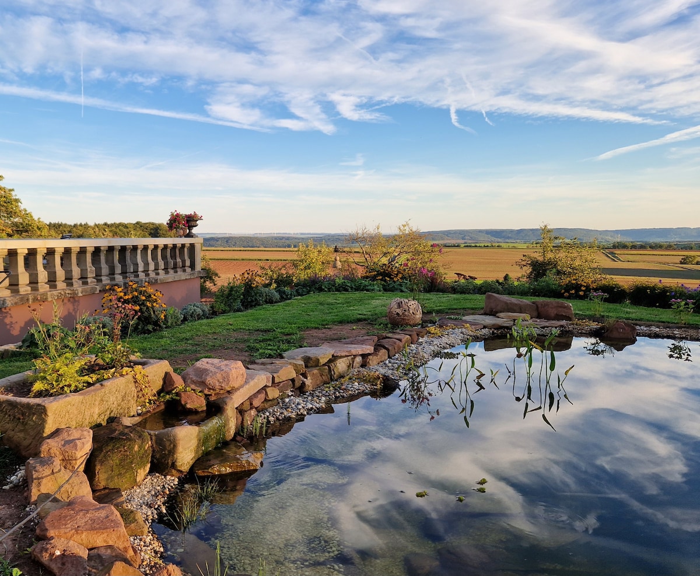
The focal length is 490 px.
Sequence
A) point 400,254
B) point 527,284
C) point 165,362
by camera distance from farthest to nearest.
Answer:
point 400,254
point 527,284
point 165,362

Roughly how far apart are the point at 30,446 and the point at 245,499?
1690 mm

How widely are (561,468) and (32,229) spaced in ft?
75.4

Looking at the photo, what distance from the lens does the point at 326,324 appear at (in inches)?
382

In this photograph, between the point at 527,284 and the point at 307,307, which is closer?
the point at 307,307

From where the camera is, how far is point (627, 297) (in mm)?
14023

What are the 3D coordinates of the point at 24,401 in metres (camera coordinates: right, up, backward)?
(-2.53, -0.88, -3.83)

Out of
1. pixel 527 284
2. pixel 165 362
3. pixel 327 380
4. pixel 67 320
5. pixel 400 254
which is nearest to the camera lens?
pixel 165 362

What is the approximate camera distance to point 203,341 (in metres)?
7.84

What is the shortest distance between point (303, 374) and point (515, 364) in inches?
144

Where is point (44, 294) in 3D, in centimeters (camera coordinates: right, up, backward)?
(-478, -10, -773)

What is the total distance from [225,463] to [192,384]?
1023 millimetres

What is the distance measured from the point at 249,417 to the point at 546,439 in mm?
3176

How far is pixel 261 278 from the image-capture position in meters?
14.1

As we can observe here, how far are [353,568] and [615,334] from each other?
8882mm

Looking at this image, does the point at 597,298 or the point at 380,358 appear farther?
the point at 597,298

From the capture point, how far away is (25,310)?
7.54 metres

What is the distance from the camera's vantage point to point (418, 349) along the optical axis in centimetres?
855

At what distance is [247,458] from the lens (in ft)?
14.8

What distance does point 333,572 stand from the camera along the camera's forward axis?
3092 mm

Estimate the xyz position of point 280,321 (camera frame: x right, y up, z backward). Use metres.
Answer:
(-1.40, -0.67, -9.91)

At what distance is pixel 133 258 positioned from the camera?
10.5 metres

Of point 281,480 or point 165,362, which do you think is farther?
point 165,362
